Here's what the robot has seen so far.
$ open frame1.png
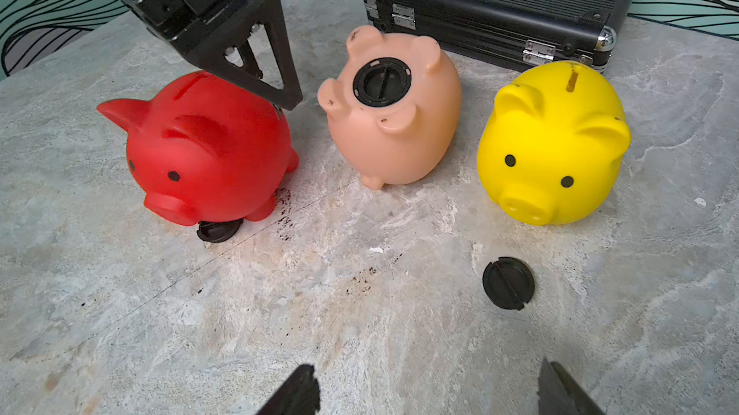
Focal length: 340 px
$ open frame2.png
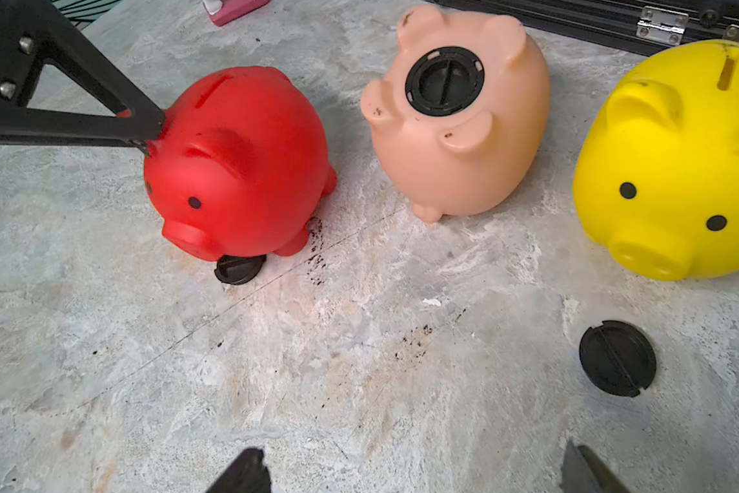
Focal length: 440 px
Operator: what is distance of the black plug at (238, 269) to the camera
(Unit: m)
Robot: About 0.31 m
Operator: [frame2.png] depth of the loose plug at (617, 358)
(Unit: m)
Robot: About 0.24 m
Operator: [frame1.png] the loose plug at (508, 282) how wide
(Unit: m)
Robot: About 0.04 m
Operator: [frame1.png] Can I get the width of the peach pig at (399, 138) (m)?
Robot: About 0.10 m
